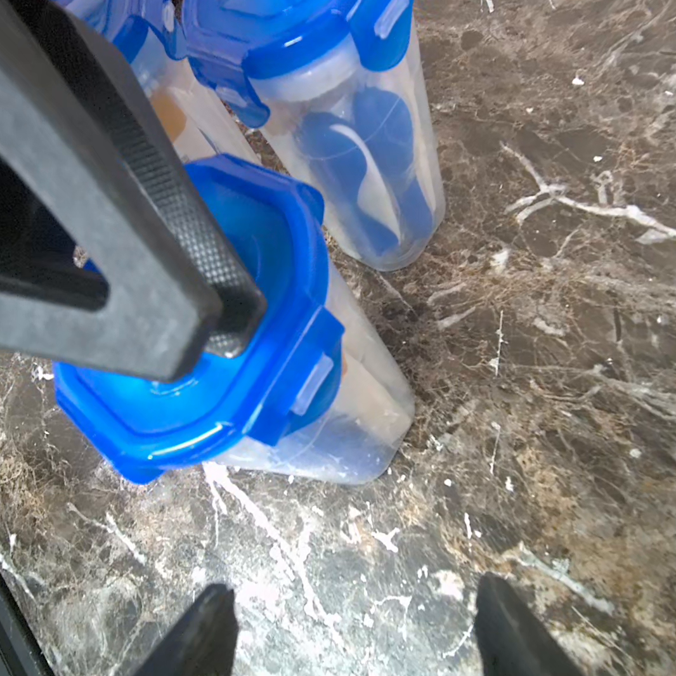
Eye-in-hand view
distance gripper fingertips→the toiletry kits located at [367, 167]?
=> 16.1cm
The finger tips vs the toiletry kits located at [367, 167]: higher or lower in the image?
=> lower
